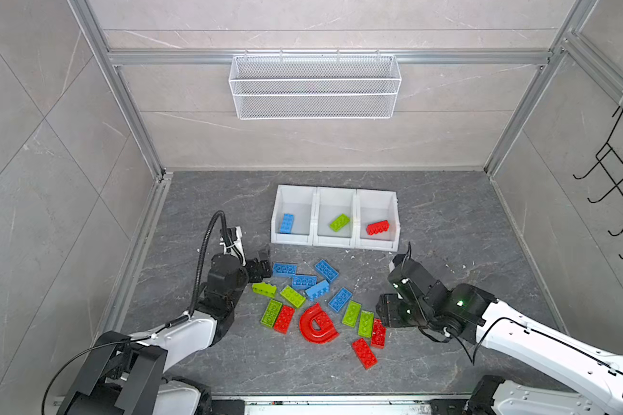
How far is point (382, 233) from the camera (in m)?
1.053
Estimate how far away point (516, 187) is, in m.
1.144
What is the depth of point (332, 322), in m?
0.887
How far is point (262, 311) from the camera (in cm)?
89.4
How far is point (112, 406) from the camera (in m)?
0.425
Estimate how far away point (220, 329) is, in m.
0.661
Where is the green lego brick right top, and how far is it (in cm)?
(338, 223), 107.8 cm
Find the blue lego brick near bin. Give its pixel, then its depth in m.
(286, 223), 1.069 m
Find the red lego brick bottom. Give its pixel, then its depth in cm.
(368, 359), 81.2 cm
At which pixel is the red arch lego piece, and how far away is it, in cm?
(315, 324), 88.6 cm
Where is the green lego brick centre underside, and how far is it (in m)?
(351, 315), 0.900 m
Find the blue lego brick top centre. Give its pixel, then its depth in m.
(329, 272), 0.958 m
